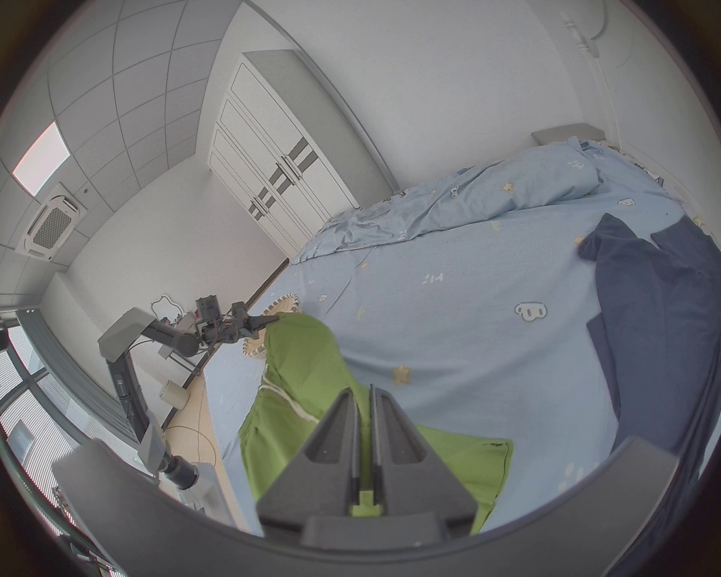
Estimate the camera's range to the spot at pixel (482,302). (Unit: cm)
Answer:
31.9 centimetres
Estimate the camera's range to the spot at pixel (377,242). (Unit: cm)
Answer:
75.4 centimetres
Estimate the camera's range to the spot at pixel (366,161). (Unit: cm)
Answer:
143.2 centimetres
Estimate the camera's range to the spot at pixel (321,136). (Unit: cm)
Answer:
113.2 centimetres
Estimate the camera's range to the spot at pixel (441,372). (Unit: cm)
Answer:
28.0 centimetres
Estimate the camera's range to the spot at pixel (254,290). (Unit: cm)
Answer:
323.4 centimetres
